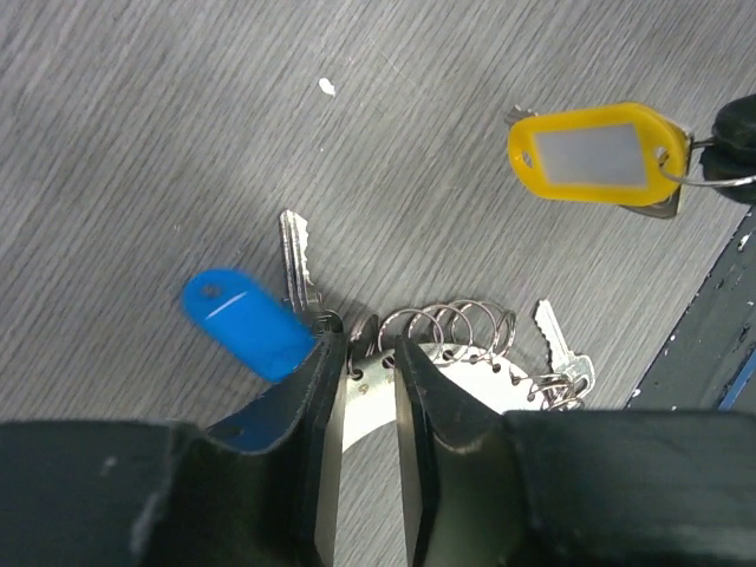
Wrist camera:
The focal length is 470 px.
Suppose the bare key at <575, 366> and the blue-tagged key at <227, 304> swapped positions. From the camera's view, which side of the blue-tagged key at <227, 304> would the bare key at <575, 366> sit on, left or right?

left

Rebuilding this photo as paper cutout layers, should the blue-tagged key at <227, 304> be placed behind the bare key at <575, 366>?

no

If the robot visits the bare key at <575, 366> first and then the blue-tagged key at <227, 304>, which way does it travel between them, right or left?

left

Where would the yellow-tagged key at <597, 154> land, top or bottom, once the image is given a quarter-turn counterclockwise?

top

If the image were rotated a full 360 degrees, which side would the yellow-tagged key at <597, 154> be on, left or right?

right

